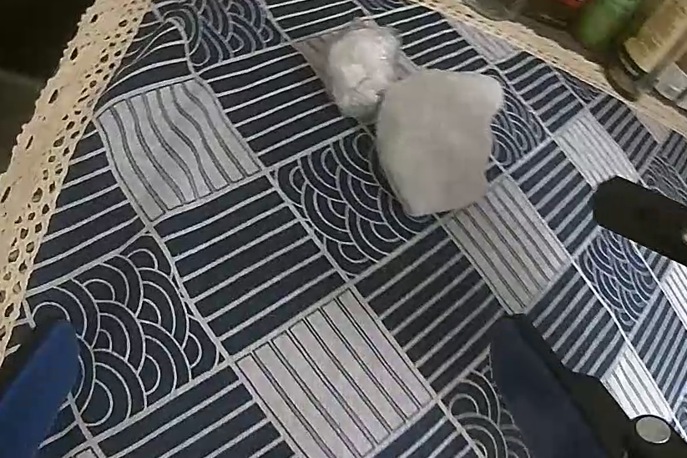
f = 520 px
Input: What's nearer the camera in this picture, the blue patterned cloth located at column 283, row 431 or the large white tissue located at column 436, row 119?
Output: The blue patterned cloth.
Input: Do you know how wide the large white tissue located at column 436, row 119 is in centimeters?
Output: About 6.5 centimeters across.
